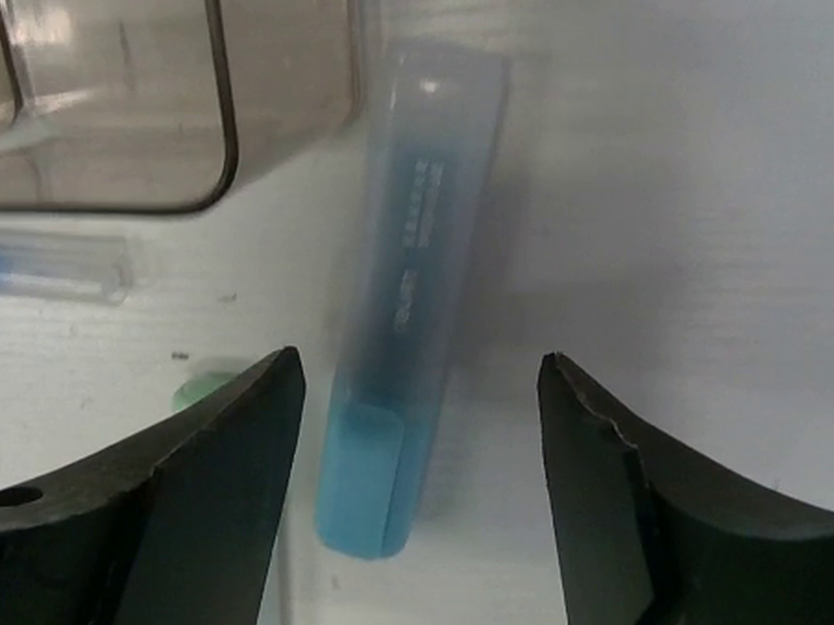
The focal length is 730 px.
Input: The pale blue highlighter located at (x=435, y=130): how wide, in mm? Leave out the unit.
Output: 22
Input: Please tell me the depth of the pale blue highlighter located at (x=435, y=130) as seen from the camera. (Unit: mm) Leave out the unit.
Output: 143
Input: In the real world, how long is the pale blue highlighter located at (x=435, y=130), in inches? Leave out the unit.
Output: 4.5
